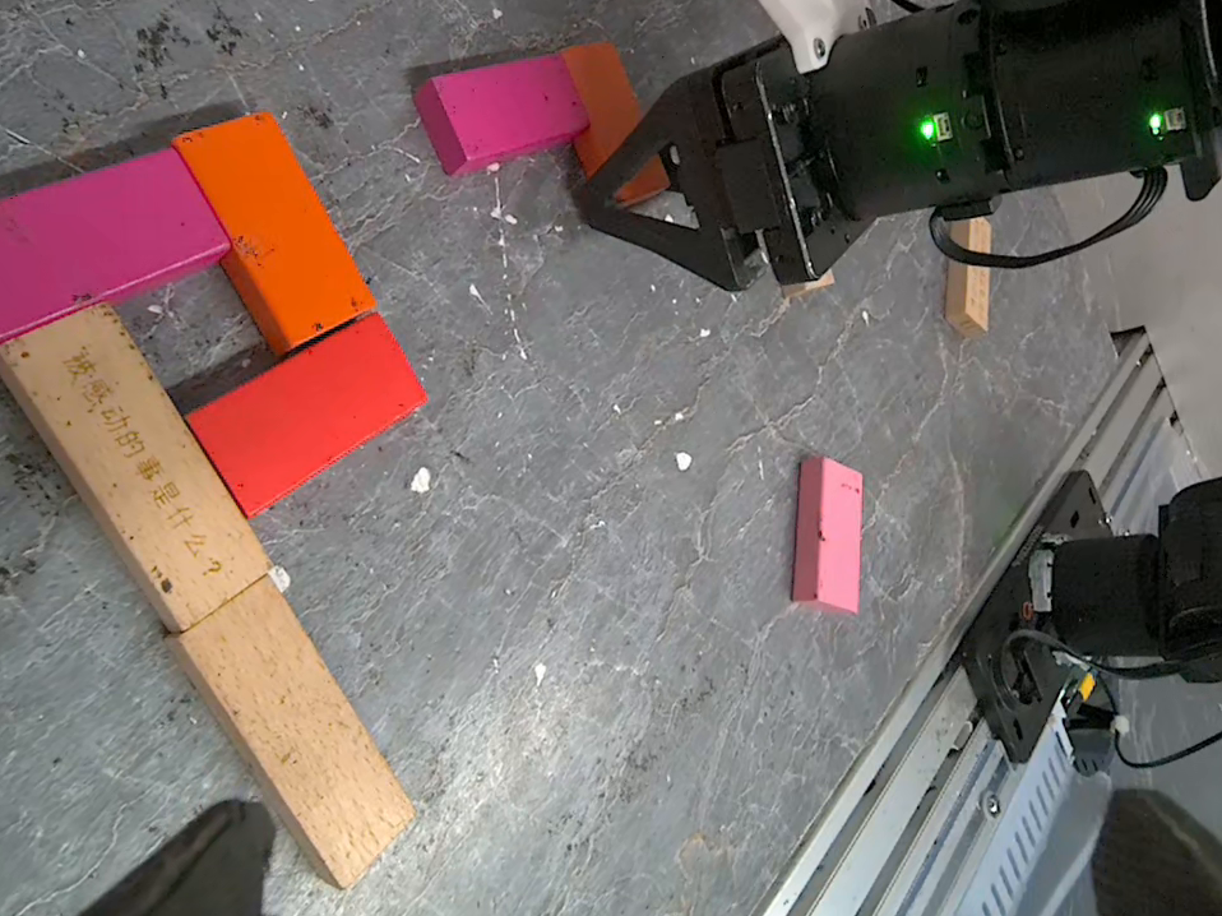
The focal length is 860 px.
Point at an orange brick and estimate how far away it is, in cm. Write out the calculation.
Location: (274, 232)
Opposite edges: (230, 248), (319, 201)
Size in pixels = sqrt((319 - 230)^2 + (248 - 201)^2) = 101 px
Real size ≈ 2.7 cm
Depth = focal length * real size / size in pixels = 860 * 2.7 / 101 = 23.0 cm
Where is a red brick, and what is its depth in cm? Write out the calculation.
Location: (310, 413)
Opposite edges: (215, 469), (403, 353)
Size in pixels = sqrt((403 - 215)^2 + (469 - 353)^2) = 221 px
Real size ≈ 5.7 cm
Depth = focal length * real size / size in pixels = 860 * 5.7 / 221 = 22.2 cm
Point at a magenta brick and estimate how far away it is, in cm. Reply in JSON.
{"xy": [70, 245], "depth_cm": 20.2}
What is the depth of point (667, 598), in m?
0.32
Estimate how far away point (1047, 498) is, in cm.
54.1
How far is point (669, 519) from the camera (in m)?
0.33
